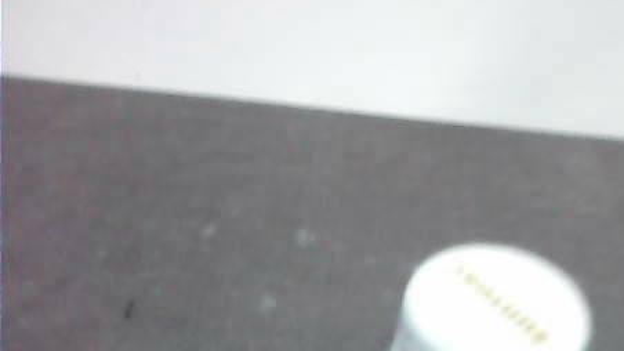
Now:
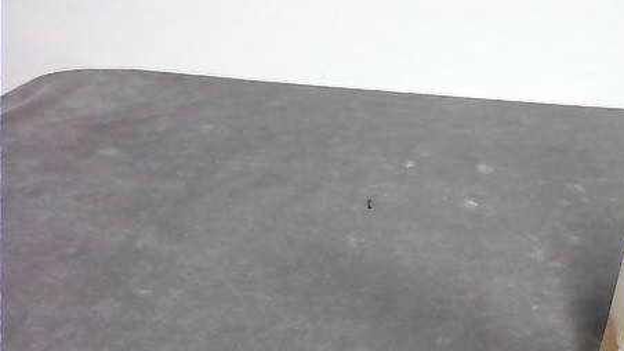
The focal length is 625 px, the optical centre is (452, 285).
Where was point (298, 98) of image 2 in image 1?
[97, 113]
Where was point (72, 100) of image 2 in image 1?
out of view
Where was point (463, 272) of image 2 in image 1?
out of view
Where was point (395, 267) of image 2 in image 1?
out of view
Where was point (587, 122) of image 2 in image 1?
[455, 152]
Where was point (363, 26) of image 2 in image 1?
[178, 23]
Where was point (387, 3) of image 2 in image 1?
out of view
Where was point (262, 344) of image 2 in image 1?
out of view
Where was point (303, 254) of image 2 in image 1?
out of view
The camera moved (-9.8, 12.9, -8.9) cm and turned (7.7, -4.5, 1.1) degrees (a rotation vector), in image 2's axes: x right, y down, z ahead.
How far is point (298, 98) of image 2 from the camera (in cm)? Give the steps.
Match in image 1: (97, 113)
Lens distortion: small
Without the rotation = (97, 113) rotated by (-7.7, 4.5, -1.1) degrees = (165, 211)
Shift in x = 165 − 298 = -133 px
Pixels from centre = 165 − 452 = -287 px
Depth = (focal length × move right − pixels from centre × move ahead) / shift = (625 × (-9.8) − (-287) × (-8.9)) / (-133) = (-6125 − 2554.3) / (-133) = -8679.3 / (-133) = 65.3 cm
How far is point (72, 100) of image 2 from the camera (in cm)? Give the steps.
Match in image 1: out of view, so can't triangulate
Depth by eye ≈ 60.1 cm
